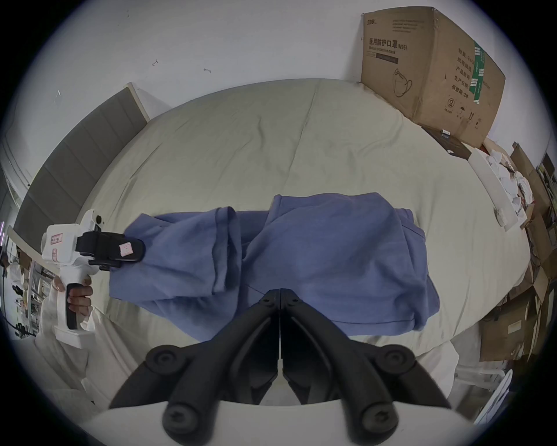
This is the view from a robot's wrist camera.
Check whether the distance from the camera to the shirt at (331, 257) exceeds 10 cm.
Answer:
yes
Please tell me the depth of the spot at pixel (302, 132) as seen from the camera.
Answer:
Around 33.9 cm.
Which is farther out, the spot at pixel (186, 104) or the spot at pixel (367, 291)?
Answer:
The spot at pixel (186, 104), by depth.
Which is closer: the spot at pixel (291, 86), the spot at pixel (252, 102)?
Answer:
The spot at pixel (252, 102) is in front.
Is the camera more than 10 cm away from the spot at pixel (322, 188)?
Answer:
yes
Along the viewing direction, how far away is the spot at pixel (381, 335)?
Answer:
Maybe 12.8 cm.
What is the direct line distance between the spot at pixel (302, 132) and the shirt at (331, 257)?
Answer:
Straight line: 30.1 cm.
